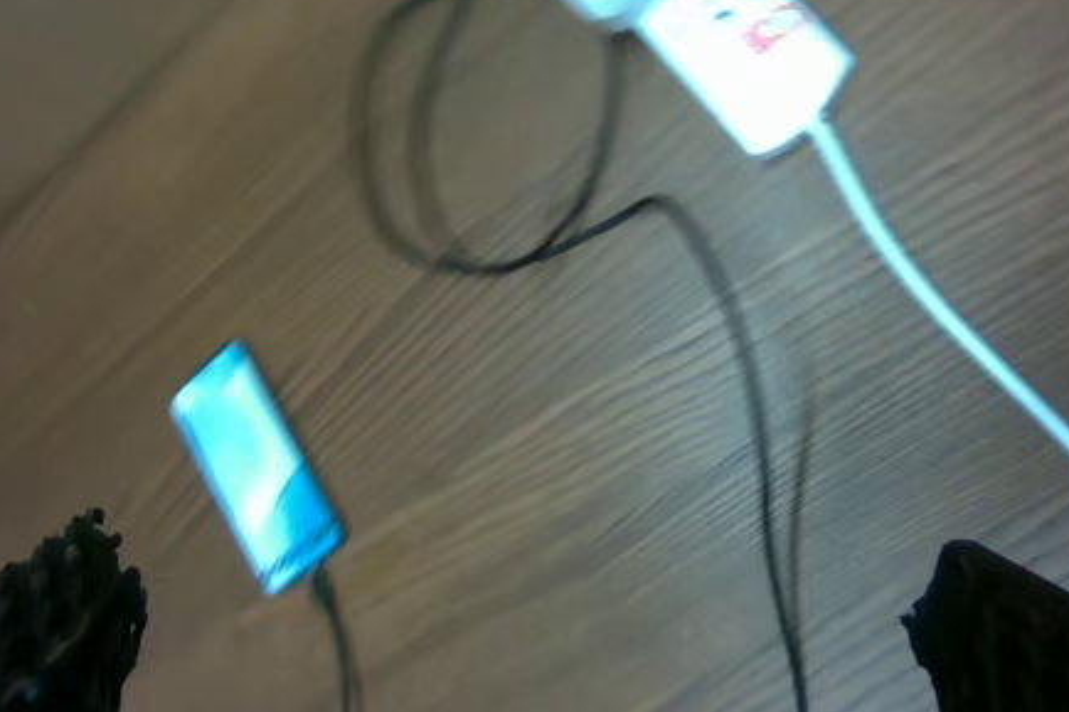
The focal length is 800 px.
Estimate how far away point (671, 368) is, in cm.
43.9
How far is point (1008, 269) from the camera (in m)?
0.376
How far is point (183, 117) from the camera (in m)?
0.588
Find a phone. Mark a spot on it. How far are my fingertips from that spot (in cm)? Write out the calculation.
Where the fingertips would meet: at (541, 578), depth ≈ 9.5 cm
Phone: at (279, 511), depth ≈ 52.8 cm
Forward = object depth - fingertip depth = 52.8 - 9.5 = 43.3 cm
Right of the fingertips ≈ -17.4 cm
Down from the fingertips ≈ 11.5 cm
Total distance = √(forward² + right² + down²) = √(43.3² + (-17.4)² + 11.5²) = 48.1 cm
